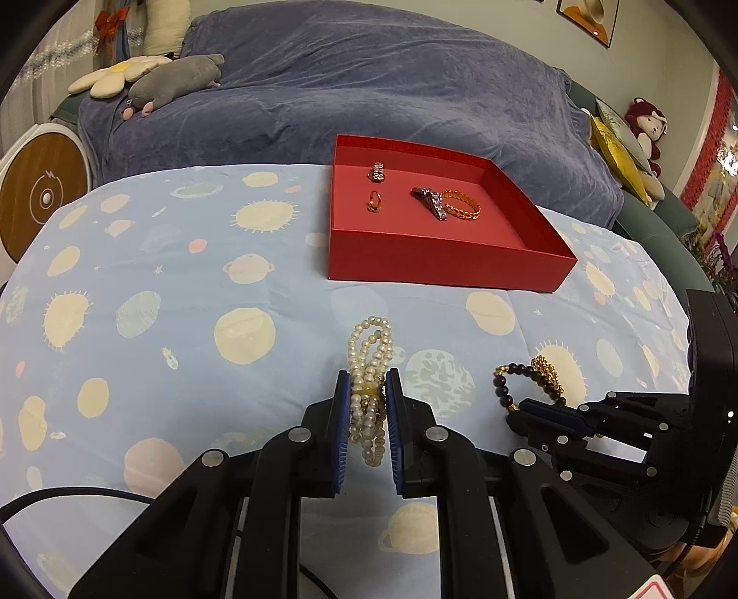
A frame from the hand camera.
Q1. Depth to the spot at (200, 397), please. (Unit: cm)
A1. approx. 15 cm

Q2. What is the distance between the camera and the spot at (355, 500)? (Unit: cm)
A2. approx. 13 cm

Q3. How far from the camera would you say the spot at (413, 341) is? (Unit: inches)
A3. approx. 8 in

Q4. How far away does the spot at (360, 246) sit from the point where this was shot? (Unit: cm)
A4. approx. 20 cm

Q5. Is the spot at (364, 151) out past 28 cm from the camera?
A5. yep

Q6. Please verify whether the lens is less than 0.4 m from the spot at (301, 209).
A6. yep

